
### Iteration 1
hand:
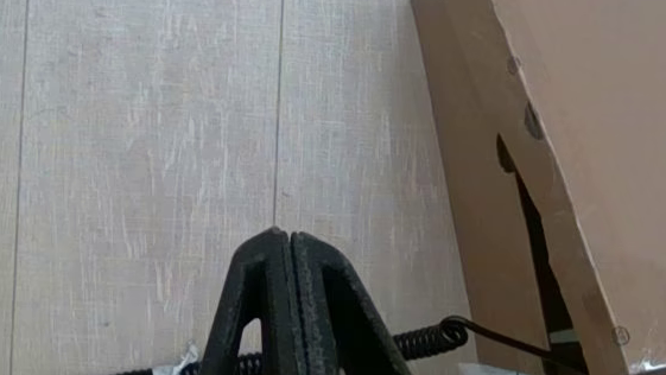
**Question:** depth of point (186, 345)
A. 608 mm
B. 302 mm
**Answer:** A

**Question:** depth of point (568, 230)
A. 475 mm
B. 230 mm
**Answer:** A

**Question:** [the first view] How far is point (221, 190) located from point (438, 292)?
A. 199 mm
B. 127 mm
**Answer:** A


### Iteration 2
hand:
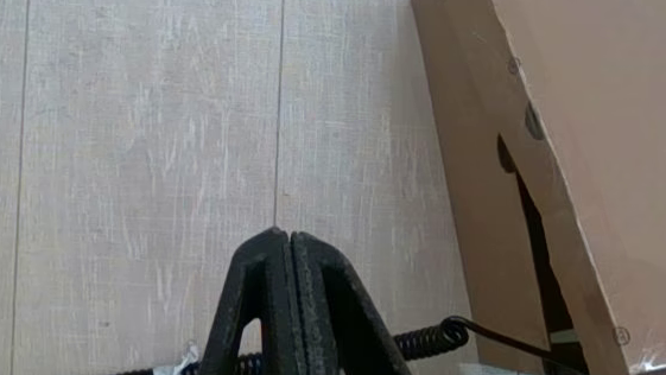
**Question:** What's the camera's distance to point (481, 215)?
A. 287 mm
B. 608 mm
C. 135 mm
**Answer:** B

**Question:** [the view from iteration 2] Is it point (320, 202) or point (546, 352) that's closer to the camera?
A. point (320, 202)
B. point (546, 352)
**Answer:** B

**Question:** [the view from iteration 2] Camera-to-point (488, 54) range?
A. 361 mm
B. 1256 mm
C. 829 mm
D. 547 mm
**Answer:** D

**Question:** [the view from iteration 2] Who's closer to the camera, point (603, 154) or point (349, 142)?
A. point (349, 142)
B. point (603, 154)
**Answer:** B

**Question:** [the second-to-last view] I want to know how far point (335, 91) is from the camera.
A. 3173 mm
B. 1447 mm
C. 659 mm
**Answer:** C

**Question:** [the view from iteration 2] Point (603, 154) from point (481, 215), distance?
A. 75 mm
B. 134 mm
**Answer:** B

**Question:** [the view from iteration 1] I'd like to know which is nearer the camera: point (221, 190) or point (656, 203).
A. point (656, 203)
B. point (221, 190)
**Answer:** A

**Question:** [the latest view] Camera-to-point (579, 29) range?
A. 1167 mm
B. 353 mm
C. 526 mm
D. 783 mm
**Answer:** C

